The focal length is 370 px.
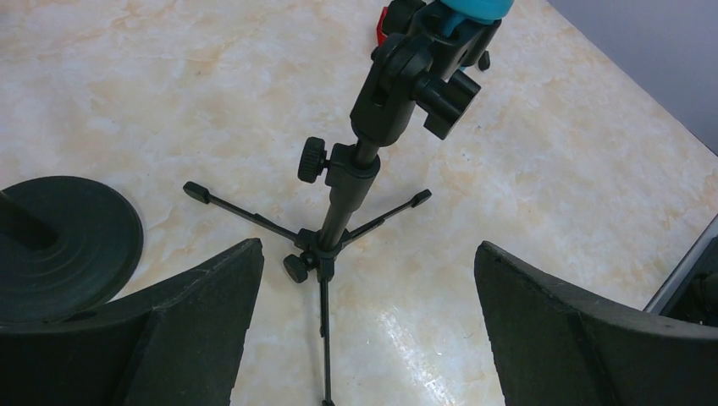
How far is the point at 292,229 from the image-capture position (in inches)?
12.19

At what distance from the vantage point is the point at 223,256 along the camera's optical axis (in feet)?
0.402

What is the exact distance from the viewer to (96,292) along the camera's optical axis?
24.2 cm

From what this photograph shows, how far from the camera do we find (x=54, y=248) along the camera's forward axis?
24.3 centimetres

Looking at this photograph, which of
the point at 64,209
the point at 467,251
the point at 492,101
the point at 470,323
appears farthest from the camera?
the point at 492,101

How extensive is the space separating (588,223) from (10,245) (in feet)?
1.641

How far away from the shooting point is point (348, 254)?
31.2cm

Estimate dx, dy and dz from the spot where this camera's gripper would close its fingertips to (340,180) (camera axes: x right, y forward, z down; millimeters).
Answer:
(-12, 34, -31)

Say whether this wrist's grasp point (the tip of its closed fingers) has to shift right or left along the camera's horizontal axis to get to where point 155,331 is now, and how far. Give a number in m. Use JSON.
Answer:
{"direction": "left", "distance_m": 0.043}

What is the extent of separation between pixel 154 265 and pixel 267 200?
9.8cm

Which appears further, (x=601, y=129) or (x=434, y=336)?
(x=601, y=129)

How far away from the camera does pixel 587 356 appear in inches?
2.87

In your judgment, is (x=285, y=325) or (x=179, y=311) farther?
(x=285, y=325)

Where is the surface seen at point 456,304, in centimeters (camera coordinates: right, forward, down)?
(7.9, 31.5, 8.7)

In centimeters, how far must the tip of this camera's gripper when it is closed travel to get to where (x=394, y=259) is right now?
17.5

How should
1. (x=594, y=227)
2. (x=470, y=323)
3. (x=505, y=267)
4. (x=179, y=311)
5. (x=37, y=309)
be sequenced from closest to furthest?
(x=179, y=311) < (x=505, y=267) < (x=37, y=309) < (x=470, y=323) < (x=594, y=227)

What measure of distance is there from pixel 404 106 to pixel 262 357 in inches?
8.29

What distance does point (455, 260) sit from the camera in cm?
33.5

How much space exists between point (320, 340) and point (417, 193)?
0.160m

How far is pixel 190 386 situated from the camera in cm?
9.0

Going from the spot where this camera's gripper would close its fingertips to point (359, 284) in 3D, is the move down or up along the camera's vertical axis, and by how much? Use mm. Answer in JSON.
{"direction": "down", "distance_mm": 48}

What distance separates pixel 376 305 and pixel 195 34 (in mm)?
331

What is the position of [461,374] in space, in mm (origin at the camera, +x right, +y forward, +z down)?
(77, 290, 136)

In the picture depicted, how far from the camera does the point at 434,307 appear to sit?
1.015 ft

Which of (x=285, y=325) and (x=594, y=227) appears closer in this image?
(x=285, y=325)

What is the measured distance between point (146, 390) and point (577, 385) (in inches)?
3.49

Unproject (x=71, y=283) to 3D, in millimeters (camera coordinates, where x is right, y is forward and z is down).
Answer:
(-194, 239, 53)
